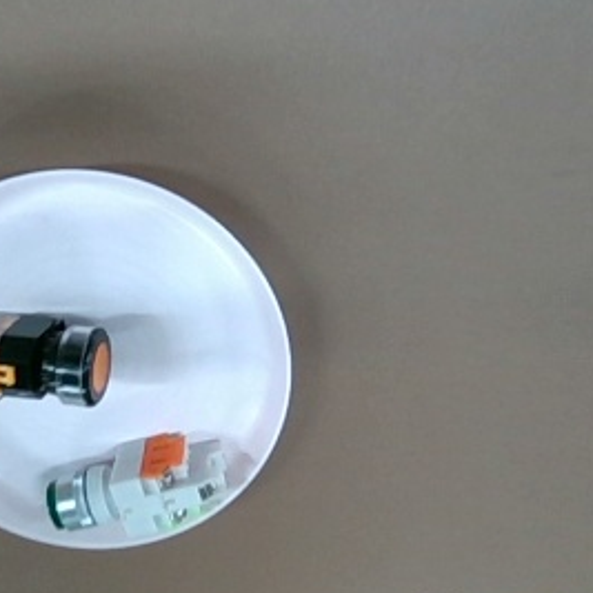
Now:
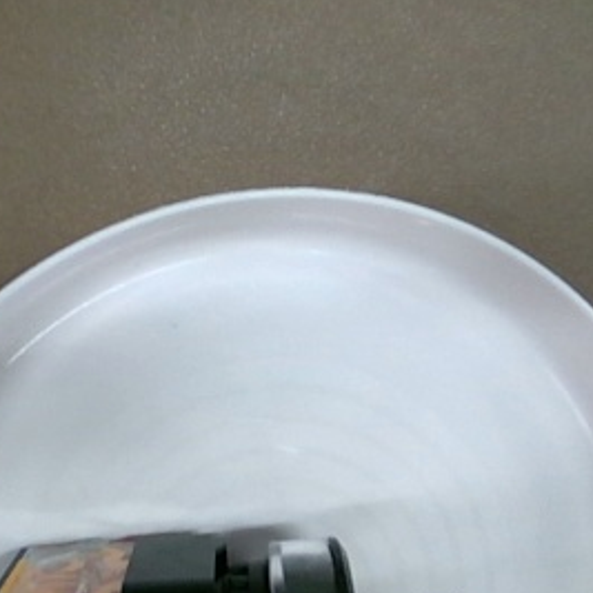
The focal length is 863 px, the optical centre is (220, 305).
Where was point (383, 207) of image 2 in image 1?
[139, 181]
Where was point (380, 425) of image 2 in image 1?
[146, 279]
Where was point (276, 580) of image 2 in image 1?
[62, 342]
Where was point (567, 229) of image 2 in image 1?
[257, 193]
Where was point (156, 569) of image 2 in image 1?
[20, 329]
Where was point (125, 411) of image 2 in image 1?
[22, 256]
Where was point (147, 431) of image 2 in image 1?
[33, 266]
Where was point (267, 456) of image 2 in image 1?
[89, 285]
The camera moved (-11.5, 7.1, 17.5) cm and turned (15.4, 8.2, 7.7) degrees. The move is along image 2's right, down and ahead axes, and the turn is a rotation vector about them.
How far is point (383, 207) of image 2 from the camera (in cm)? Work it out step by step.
Same point in image 1: (139, 181)
Lens distortion: small
Corrected for the turn = (139, 181) rotated by (-15.4, -8.2, -7.7) degrees = (11, 435)
Shift in x = 11 - 383 = -372 px
Pixels from centre = 11 - 220 = -209 px
Depth = (focal length * move right - pixels from centre * move ahead) / shift = (863 * (-11.5) - (-209) * 17.5) / (-372) = (-9924.5 - (-3657.5)) / (-372) = -6267 / (-372) = 16.8 cm
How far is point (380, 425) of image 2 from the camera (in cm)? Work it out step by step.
Same point in image 1: (146, 279)
Lens distortion: small
Corrected for the turn = (146, 279) rotated by (-15.4, -8.2, -7.7) degrees = (28, 536)
Shift in x = 28 - 380 = -352 px
Pixels from centre = 28 - 220 = -192 px
Depth = (focal length * move right - pixels from centre * move ahead) / shift = (863 * (-11.5) - (-192) * 17.5) / (-352) = (-9924.5 - (-3360)) / (-352) = -6564.5 / (-352) = 18.6 cm
